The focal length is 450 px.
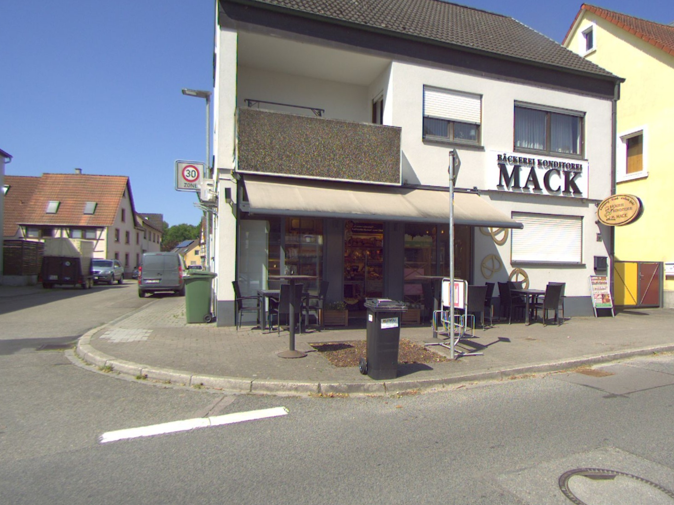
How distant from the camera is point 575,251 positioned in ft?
40.1

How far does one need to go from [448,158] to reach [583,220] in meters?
7.84

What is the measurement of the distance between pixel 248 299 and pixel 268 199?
264 centimetres

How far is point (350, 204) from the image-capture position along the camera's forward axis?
8.90 meters

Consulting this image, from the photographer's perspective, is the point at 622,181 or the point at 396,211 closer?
the point at 396,211

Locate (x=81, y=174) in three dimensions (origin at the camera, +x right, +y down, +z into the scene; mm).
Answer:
(-25789, -7564, 47665)

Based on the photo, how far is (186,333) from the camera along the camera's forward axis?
26.7ft

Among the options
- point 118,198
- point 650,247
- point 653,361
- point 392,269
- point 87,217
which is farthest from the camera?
point 118,198

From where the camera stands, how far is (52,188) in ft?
152

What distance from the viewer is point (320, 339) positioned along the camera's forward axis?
7829 mm

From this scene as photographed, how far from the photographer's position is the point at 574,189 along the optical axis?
39.3ft

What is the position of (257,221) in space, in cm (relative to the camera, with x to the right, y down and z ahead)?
(-174, -66, 1007)

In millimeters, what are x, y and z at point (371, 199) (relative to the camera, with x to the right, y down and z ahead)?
(733, -1081, 9490)

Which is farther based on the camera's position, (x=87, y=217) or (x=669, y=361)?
(x=87, y=217)

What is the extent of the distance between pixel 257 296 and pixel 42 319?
4.95m

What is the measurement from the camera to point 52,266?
24.5 metres

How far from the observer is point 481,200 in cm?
1038

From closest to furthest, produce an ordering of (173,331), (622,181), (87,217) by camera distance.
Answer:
(173,331), (622,181), (87,217)

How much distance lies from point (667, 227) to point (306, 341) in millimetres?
13756

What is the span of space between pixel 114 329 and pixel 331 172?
16.8 feet

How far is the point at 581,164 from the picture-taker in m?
12.1

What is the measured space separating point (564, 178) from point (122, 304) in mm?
13697

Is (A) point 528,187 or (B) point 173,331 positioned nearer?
(B) point 173,331
